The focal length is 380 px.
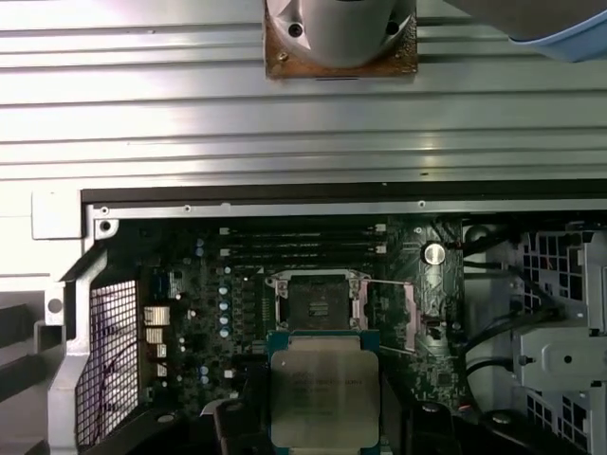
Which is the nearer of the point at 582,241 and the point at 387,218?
the point at 582,241

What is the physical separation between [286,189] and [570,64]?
37.2 cm

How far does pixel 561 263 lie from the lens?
0.315 metres

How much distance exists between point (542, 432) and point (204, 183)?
35.2cm

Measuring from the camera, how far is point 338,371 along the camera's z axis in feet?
0.487

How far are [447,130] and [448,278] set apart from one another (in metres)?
0.154

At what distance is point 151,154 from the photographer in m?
0.393

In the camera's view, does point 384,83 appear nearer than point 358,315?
No

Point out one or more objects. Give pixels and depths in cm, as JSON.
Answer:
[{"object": "cpu", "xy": [323, 394], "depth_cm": 14.8}]

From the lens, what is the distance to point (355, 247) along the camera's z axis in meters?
0.365

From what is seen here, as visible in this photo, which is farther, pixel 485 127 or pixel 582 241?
pixel 485 127

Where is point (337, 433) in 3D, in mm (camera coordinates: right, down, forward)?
(14, 80, 147)

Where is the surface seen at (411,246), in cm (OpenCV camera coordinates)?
(10.6, 1.5, 36.7)

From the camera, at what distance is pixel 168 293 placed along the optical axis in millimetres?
364

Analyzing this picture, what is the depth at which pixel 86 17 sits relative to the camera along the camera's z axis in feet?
1.302

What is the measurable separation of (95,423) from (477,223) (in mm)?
371

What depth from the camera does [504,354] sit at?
14.85 inches

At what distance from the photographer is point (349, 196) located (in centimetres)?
22.0
